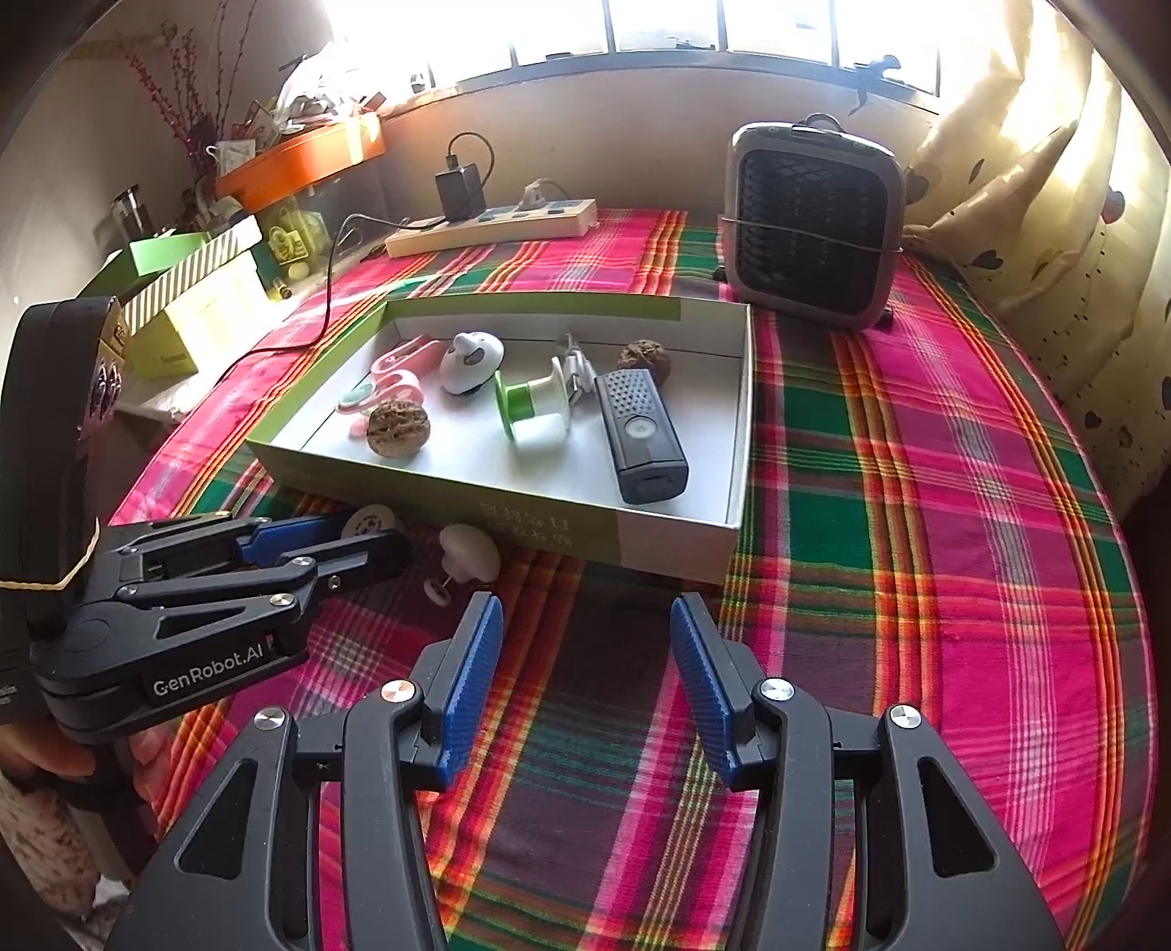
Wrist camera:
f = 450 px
Looking at the black remote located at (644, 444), would the power strip have to come closer to the camera or go farther from it to end up there?
=> Closer
Is the power strip a place that the shallow green-and-white box located at (518, 506) reaches by moving closer to the camera or farther from the camera?
=> Farther
Vertically in the frame, which direction is the black remote from the power strip: down or up?
=> Down
For the power strip to reach the shallow green-and-white box located at (518, 506), which vertical direction in the image does it need to move?
=> Down
Is the black remote too wide to fit between the fingers when they open to 0.011 m?
=> Yes
